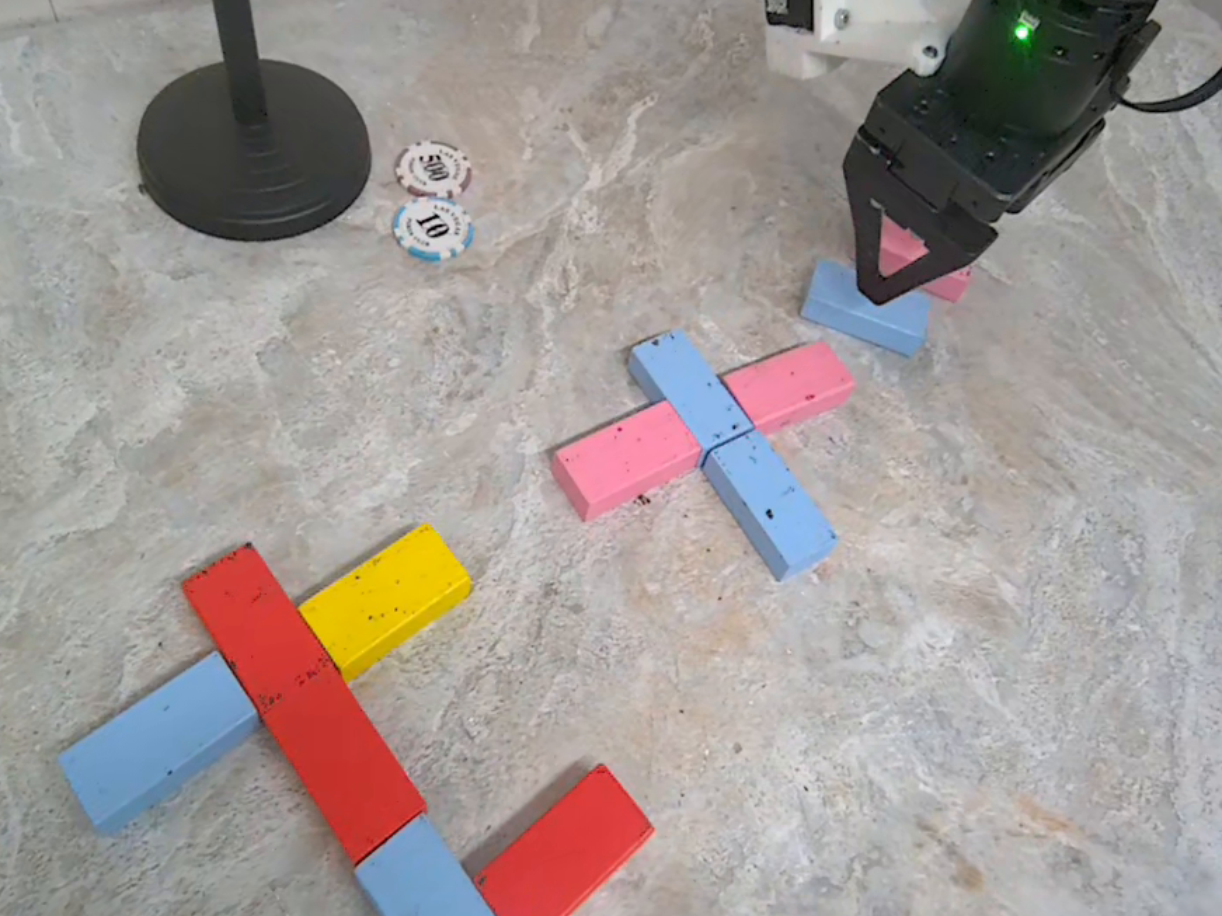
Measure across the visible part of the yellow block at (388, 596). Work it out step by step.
True size ≈ 5.8 cm
Endpoints: (324, 644), (451, 551)
Size in pixels = sqrt((451 - 324)^2 + (644 - 551)^2) = 157 px
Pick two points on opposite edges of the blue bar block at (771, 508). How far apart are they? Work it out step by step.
True size ≈ 6.3 cm
Endpoints: (725, 445), (814, 566)
Size in pixels = sqrt((814 - 725)^2 + (566 - 445)^2) = 150 px
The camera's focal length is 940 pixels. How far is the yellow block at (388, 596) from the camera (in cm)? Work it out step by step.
Depth = focal length * true size / size in pixels = 940 * 5.8 / 157 = 34.7 cm
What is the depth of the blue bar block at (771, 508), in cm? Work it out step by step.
Depth = focal length * true size / size in pixels = 940 * 6.3 / 150 = 39.5 cm
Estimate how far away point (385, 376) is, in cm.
43.2
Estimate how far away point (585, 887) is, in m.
0.320
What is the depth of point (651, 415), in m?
0.422
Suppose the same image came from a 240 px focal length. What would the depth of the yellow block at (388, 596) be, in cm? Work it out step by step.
Depth = focal length * true size / size in pixels = 240 * 5.8 / 157 = 8.9 cm
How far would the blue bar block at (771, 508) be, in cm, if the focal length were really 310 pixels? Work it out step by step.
Depth = focal length * true size / size in pixels = 310 * 6.3 / 150 = 13.0 cm
